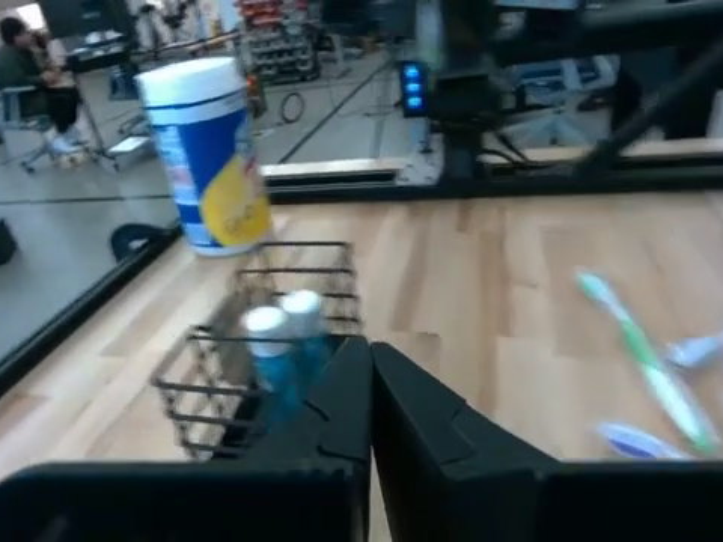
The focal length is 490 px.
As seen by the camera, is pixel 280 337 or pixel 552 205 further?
pixel 552 205

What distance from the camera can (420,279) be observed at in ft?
1.61

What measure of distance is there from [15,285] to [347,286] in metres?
2.73

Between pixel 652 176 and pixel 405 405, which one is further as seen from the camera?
pixel 652 176

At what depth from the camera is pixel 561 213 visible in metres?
0.57

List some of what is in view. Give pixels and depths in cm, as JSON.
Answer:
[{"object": "station", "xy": [267, 354], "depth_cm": 27.3}]

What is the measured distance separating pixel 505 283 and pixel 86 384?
38.2 cm

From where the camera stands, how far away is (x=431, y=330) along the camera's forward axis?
1.371ft

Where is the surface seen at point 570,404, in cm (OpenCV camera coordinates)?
(13.7, 8.9, 33.3)

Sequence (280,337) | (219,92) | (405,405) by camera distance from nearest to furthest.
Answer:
(405,405) → (280,337) → (219,92)

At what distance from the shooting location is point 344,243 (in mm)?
535

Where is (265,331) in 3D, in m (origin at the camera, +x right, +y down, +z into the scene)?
(-0.055, 0.035, 0.275)

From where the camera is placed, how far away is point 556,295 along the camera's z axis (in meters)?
0.44

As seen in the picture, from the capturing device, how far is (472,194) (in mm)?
630

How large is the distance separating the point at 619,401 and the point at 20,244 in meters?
3.52

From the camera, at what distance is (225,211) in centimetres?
53.8

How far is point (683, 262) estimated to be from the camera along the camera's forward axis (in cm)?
46.1

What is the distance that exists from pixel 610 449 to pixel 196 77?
471 mm
